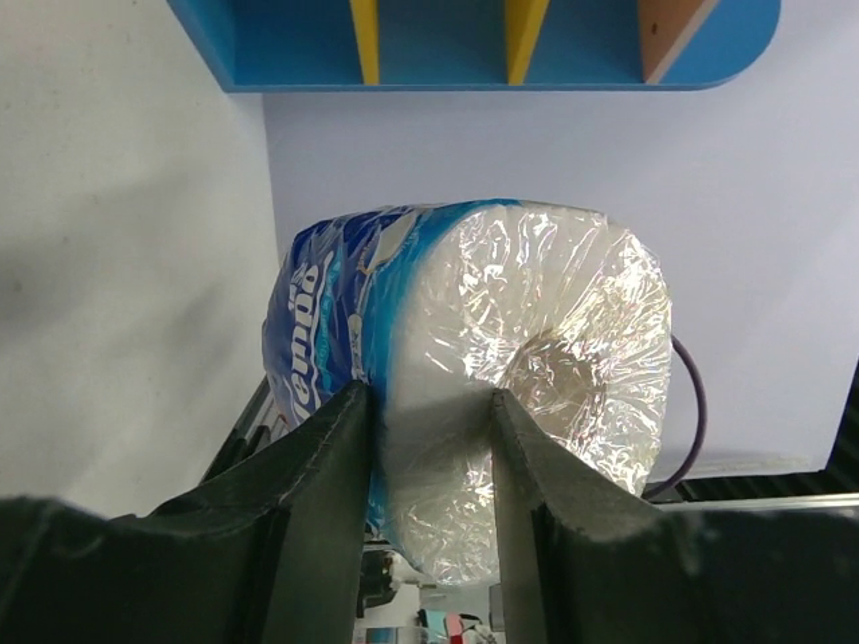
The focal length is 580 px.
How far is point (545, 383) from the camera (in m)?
0.144
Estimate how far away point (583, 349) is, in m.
0.144
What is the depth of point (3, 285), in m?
0.242
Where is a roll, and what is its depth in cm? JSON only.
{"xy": [457, 301], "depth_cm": 12.9}
